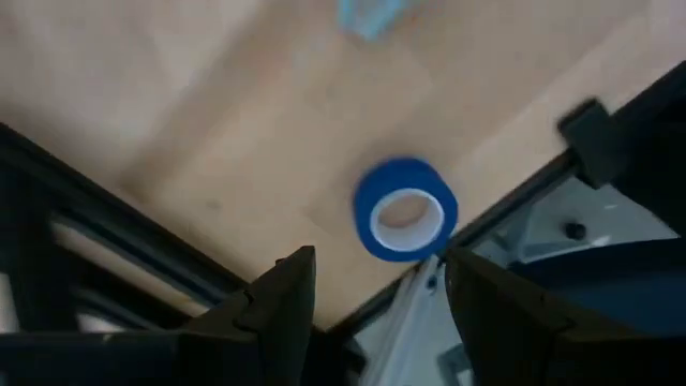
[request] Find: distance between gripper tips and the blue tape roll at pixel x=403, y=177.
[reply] Around 0.097 m.
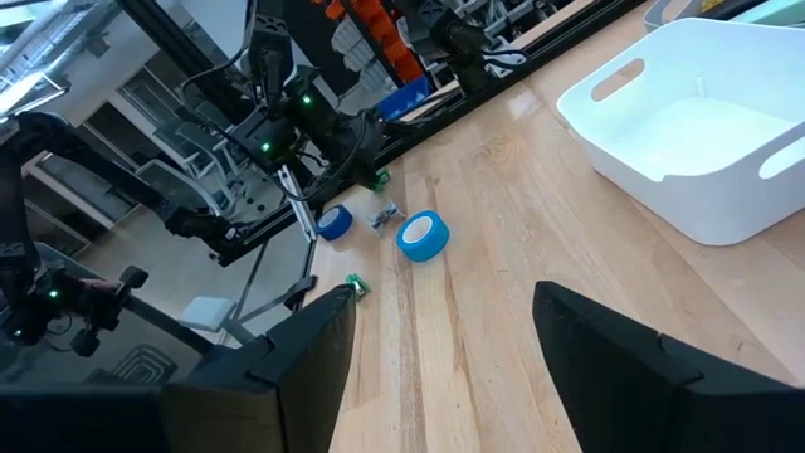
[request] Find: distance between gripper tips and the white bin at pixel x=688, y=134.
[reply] Around 0.387 m.
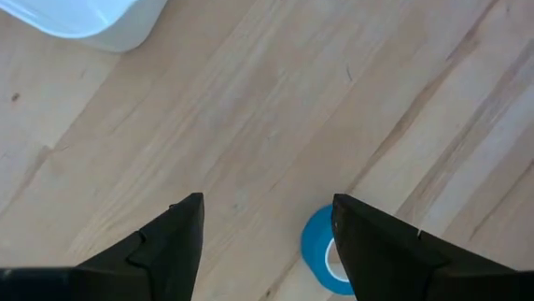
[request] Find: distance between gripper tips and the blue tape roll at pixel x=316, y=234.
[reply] Around 0.123 m.
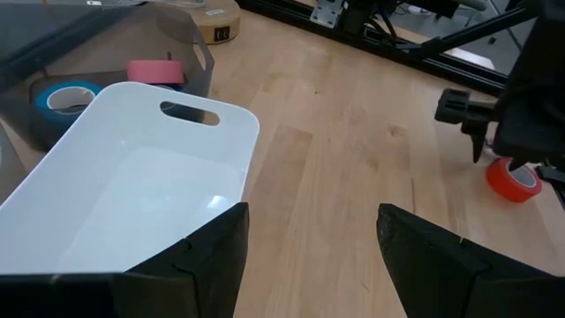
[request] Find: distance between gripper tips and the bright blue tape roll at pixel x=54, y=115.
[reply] Around 0.296 m.
